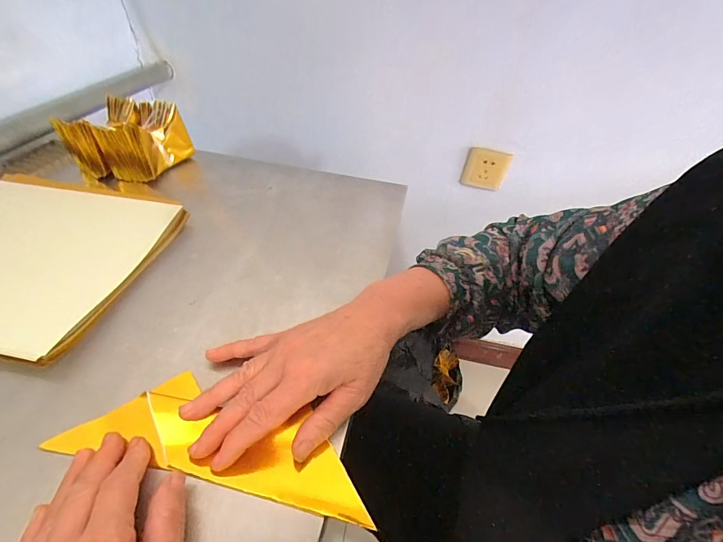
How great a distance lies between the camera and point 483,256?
0.345 metres

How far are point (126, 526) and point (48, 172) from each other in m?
0.548

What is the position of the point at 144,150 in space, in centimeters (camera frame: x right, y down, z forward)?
(-28.7, -16.0, 47.2)

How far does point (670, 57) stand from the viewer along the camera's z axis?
0.607 metres

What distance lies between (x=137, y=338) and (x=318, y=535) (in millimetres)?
230

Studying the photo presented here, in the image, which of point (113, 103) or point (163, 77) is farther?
point (163, 77)

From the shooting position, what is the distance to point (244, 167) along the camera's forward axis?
1.772 feet

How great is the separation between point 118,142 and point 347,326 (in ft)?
1.326

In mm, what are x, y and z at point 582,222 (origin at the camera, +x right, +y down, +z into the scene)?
(193, -42, 311)

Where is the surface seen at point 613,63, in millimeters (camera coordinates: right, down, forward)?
(415, -342, 588)

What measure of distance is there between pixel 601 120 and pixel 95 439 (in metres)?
0.903

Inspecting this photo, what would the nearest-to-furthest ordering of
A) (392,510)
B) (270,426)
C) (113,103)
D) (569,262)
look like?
(270,426) → (569,262) → (392,510) → (113,103)

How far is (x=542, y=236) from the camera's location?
1.117 ft

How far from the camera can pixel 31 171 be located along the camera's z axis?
0.524 metres

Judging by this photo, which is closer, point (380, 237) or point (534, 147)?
point (380, 237)

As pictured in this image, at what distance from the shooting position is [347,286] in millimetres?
390

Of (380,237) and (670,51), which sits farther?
(670,51)

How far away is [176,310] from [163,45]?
628 mm

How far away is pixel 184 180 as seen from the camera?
520 mm

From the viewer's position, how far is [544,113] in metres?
0.660

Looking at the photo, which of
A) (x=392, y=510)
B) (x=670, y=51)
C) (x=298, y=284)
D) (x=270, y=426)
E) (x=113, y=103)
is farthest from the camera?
(x=670, y=51)

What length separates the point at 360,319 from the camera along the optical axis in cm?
29.2

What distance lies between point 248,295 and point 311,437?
0.172 m
